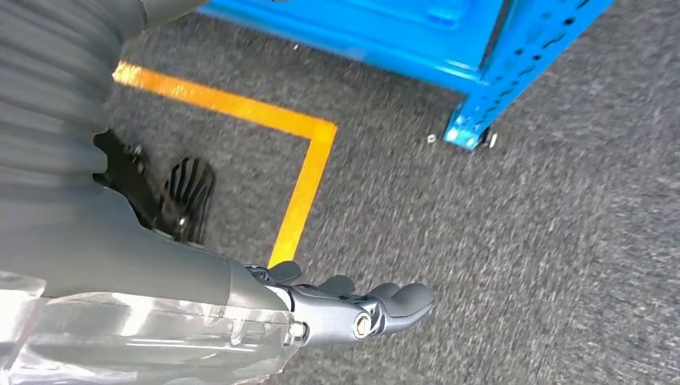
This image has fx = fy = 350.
> Depth reading at the spot at column 141, row 156? Roughly is fine. Write numbers in words.
Seven hundred eighty-one millimetres.
> Between the spot at column 141, row 156 and the spot at column 202, row 181, how far is it? Roughly is fine. Write numbers in words.
One hundred sixty-eight millimetres.
> How far does the camera sit from the spot at column 285, row 249? Roughly is fine. Write numbers in words.
Seven hundred thirty-five millimetres.
> Please verify whether the lens is less than 1000 millimetres from the spot at column 202, row 181. (yes/no)
Yes.
